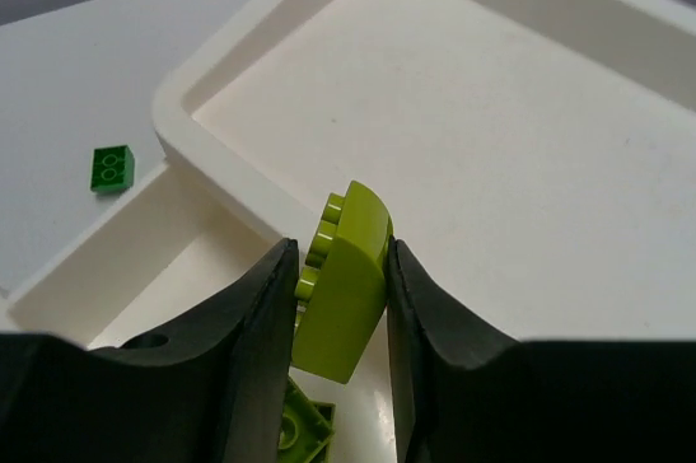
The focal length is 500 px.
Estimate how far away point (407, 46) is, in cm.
26.6
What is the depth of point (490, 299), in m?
0.197
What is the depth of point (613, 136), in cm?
24.1
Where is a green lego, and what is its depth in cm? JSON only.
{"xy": [113, 163], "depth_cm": 48.6}
